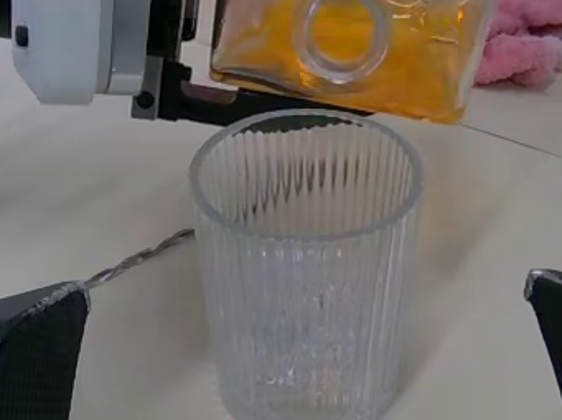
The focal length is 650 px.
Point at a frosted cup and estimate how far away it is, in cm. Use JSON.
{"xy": [307, 196], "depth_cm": 22.0}
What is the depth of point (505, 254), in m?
0.289
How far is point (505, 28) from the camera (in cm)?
41.0
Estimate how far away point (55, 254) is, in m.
0.305
